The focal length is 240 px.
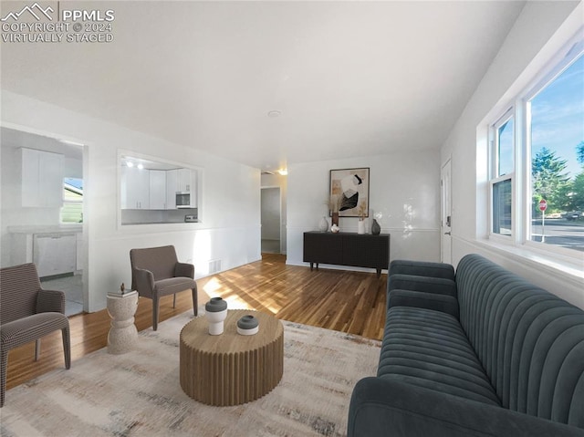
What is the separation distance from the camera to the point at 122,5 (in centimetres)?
144

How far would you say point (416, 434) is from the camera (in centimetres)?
67

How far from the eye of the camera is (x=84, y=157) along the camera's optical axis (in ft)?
10.3

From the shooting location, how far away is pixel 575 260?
120 centimetres

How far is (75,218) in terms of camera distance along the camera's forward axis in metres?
5.25

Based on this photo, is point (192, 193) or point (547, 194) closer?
point (547, 194)

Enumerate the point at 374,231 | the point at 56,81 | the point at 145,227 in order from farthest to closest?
the point at 374,231 > the point at 145,227 > the point at 56,81

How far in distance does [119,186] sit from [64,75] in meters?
1.57

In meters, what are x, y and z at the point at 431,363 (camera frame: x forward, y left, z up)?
(1.24, -0.71, -0.74)

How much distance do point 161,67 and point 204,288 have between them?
319 centimetres

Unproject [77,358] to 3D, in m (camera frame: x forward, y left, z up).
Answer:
(2.04, 1.80, -1.18)

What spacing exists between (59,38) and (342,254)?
187 inches

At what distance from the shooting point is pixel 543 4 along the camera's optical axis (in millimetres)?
1276

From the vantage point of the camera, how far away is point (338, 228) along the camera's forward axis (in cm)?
539

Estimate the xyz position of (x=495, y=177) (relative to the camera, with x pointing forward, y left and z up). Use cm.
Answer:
(227, -190, 38)

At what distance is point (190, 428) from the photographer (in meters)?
1.37

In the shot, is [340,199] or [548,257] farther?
[340,199]

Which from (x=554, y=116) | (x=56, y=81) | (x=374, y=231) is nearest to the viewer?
(x=554, y=116)

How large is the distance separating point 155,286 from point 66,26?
88.9 inches

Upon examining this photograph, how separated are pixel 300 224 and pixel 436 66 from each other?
4349 millimetres

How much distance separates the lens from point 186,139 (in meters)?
4.02

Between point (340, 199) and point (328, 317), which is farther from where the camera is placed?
point (340, 199)

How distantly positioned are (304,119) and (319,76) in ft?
3.35
